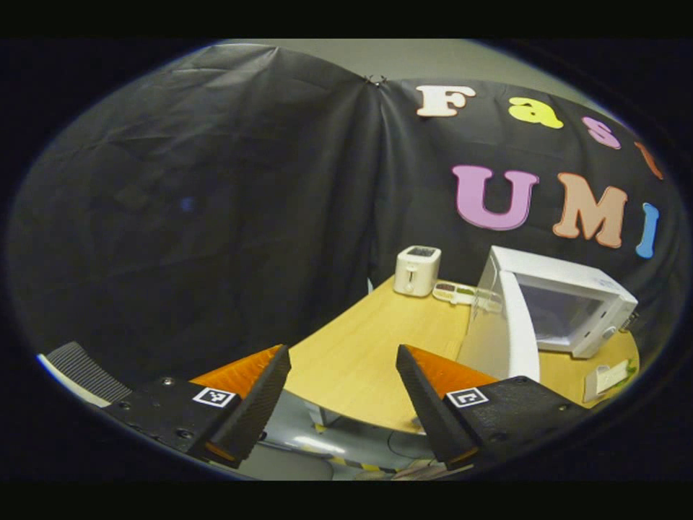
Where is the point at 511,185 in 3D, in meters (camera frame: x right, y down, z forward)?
(0.619, -0.322, 0.661)

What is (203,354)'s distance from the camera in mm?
521

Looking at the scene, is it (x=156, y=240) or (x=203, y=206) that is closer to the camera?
(x=156, y=240)

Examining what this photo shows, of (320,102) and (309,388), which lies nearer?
(309,388)

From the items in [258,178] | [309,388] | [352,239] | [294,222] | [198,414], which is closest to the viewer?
[198,414]

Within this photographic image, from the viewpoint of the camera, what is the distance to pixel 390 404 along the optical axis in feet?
1.04

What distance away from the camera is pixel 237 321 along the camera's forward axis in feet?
1.97

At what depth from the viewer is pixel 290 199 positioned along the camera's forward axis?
650 millimetres

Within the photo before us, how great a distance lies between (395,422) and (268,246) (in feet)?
1.90

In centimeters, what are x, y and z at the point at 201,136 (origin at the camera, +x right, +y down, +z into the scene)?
(-34.2, -33.5, 38.9)

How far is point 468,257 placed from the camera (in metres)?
0.83

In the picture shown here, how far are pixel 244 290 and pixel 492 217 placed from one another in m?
0.90

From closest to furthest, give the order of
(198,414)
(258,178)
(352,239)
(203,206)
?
1. (198,414)
2. (203,206)
3. (258,178)
4. (352,239)

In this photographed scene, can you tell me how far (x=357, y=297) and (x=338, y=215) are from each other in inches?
17.69

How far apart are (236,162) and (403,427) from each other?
725 millimetres

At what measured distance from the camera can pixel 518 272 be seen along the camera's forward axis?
0.37 meters

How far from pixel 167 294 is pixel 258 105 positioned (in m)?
0.61

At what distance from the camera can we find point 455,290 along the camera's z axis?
78.6 cm

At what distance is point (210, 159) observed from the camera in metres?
0.43

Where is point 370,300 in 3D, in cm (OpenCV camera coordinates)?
(7.6, 14.3, 71.3)

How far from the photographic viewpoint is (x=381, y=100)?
0.81 m

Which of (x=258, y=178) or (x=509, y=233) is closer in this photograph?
(x=258, y=178)

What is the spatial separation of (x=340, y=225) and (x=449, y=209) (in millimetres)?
437
